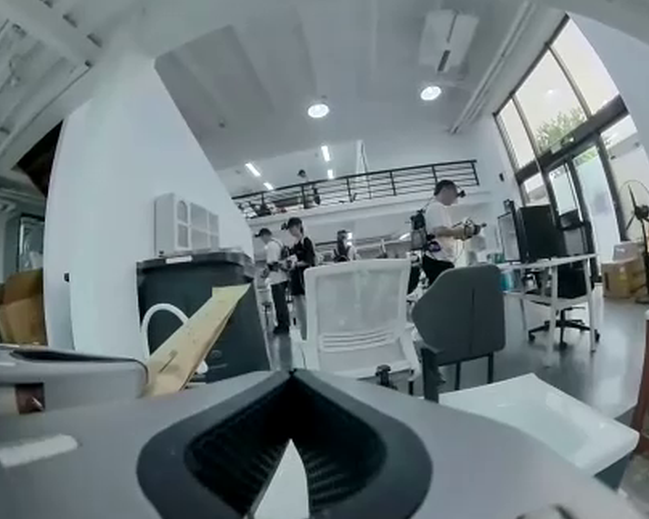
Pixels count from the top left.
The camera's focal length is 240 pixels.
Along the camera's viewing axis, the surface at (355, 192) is 6187 millimeters out.
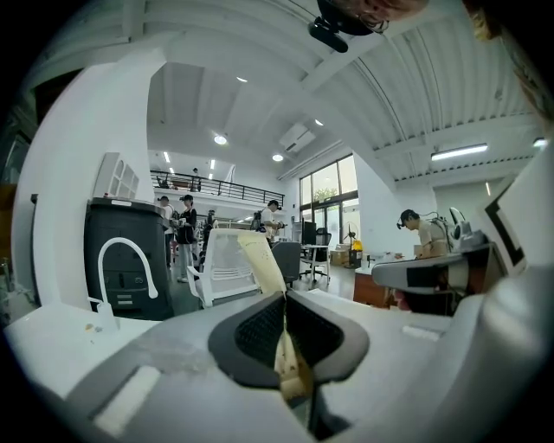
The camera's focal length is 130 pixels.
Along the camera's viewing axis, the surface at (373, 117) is 1260 millimeters out.
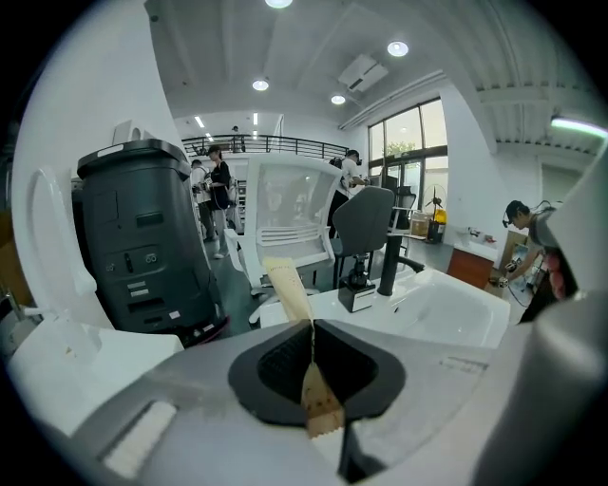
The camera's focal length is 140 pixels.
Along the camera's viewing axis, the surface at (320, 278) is 1385 millimeters out.
